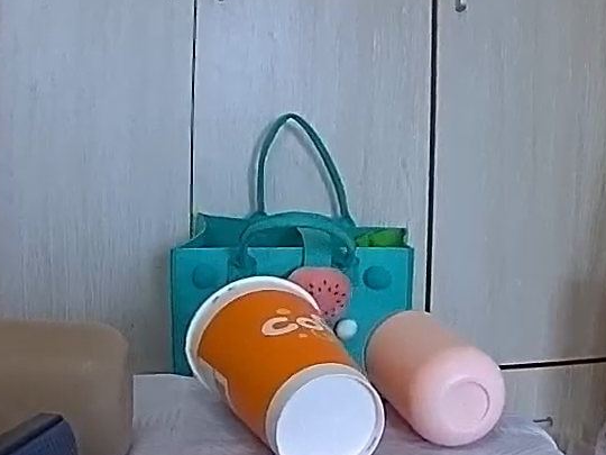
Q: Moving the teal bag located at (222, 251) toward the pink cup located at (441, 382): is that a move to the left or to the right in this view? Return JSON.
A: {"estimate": "right"}
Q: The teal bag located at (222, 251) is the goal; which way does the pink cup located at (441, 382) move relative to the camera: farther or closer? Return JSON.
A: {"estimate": "farther"}
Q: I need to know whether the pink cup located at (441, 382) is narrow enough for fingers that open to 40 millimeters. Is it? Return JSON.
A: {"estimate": false}
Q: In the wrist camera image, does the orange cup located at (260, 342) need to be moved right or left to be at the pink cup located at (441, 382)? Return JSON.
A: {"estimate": "right"}
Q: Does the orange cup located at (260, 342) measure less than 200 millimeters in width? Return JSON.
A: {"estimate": true}
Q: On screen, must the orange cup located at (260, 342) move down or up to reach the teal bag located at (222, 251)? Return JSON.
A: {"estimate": "up"}
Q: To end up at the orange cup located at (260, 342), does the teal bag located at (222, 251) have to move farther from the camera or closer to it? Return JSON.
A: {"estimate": "closer"}
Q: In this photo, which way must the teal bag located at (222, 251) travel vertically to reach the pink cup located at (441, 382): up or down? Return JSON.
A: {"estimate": "down"}
